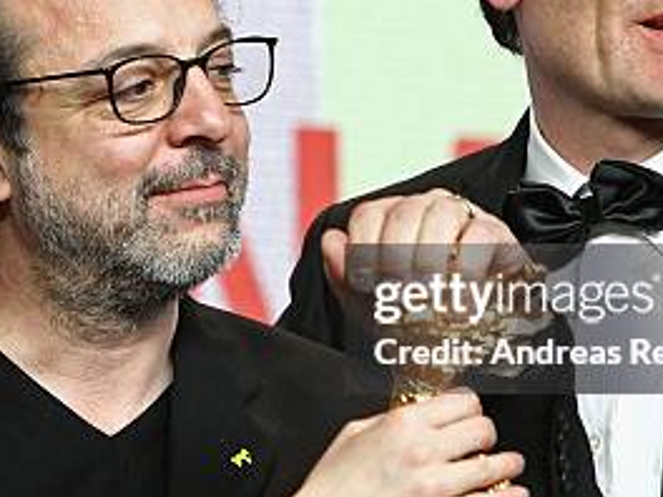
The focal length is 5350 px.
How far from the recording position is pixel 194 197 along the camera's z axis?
5643 mm

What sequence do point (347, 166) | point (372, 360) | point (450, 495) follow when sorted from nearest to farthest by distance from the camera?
1. point (450, 495)
2. point (372, 360)
3. point (347, 166)

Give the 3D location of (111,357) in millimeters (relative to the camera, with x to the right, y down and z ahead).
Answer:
(-237, 118, 5777)

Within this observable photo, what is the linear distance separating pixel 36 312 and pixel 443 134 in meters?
3.08

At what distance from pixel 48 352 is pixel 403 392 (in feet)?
3.03

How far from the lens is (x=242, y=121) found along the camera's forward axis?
5.75 metres

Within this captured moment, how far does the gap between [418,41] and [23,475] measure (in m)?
3.33

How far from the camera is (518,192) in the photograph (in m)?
5.75

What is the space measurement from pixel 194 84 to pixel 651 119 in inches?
21.0

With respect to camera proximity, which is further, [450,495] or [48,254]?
[48,254]

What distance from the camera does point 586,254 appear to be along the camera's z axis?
5.84 m

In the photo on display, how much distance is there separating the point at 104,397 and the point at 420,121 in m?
3.11

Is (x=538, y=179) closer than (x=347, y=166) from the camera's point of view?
Yes

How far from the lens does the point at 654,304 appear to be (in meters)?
5.79

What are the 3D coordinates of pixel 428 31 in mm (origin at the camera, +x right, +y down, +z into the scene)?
(160, -359, 8853)

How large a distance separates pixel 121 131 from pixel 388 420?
114cm

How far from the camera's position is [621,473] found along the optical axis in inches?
219

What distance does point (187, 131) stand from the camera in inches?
221

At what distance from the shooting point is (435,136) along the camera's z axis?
8.83 metres

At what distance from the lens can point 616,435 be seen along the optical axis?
560 centimetres

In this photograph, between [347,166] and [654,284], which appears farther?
[347,166]

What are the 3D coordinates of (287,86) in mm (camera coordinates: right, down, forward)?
(-71, -261, 8638)

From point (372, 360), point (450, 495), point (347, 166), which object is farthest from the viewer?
point (347, 166)
